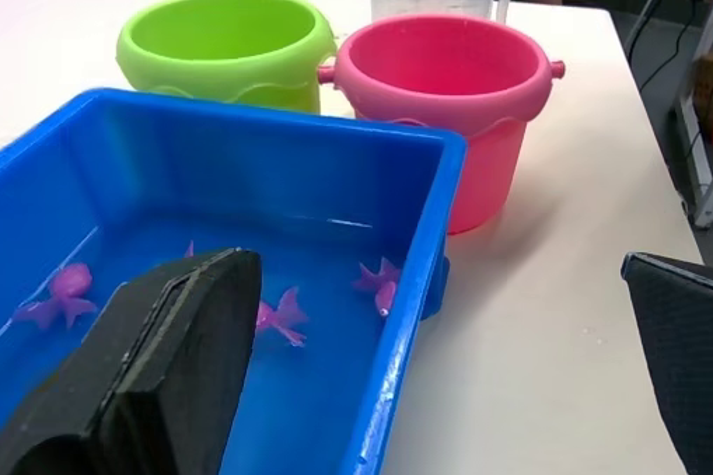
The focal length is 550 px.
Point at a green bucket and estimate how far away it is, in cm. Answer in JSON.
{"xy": [247, 42], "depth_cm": 36.0}
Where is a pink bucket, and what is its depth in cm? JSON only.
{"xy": [468, 76], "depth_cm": 33.8}
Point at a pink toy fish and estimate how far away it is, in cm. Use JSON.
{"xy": [70, 283], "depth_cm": 25.1}
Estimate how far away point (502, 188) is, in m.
0.314
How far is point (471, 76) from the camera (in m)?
0.337
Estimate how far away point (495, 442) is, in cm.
22.7
